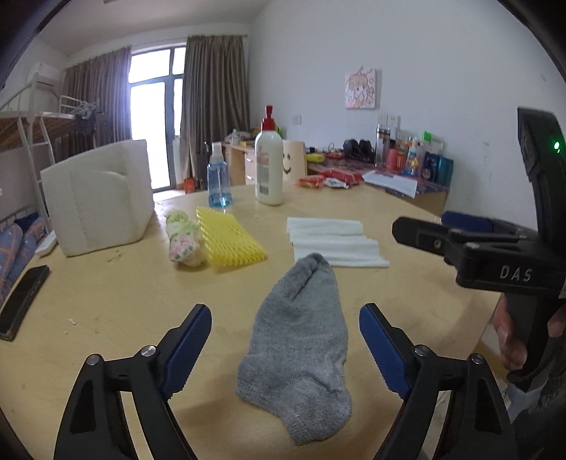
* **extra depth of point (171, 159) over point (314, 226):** 279 cm
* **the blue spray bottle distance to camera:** 40 cm
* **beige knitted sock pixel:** no beige knitted sock visible
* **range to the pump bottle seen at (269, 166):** 39 cm
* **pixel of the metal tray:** metal tray not visible
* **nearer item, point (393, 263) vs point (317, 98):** point (393, 263)
